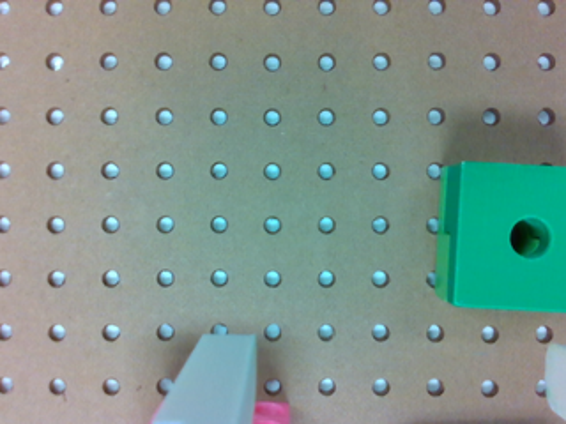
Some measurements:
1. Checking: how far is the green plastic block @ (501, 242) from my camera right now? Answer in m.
It's roughly 0.224 m from the lens.
